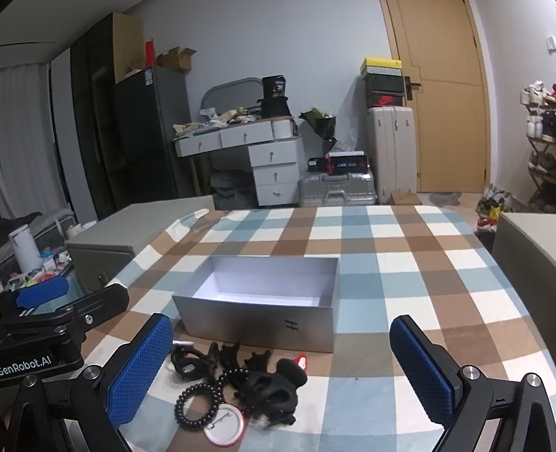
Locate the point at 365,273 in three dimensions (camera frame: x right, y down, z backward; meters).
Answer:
(0.133, 0.071, -0.375)

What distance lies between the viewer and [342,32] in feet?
5.55

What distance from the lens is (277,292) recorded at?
0.35 meters

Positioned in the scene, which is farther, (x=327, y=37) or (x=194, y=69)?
(x=194, y=69)

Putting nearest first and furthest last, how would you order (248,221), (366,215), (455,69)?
(366,215), (248,221), (455,69)

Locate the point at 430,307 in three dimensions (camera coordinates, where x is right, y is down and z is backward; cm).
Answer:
(19.2, 10.0, -27.7)

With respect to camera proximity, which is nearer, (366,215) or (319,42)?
(366,215)

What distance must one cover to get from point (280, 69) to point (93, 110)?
1925 millimetres

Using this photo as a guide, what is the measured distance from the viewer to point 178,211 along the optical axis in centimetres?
69.0

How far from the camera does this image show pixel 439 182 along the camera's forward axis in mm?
1992

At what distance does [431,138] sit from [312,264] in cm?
216.8

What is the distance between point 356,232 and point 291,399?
398 millimetres

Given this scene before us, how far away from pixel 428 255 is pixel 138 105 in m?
2.29

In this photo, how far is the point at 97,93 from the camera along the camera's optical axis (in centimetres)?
191.3

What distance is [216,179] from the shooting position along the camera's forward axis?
2.15 meters

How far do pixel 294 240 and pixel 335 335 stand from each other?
0.27 meters

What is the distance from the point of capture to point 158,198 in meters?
2.12

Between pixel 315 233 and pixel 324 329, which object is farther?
pixel 315 233

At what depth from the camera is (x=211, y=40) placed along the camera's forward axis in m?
1.93

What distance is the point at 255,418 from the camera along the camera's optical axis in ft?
0.60

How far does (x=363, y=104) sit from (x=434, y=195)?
99.5cm

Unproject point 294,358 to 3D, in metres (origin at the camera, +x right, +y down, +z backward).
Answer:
(0.017, 0.137, -0.245)

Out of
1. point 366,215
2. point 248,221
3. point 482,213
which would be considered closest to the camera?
point 366,215
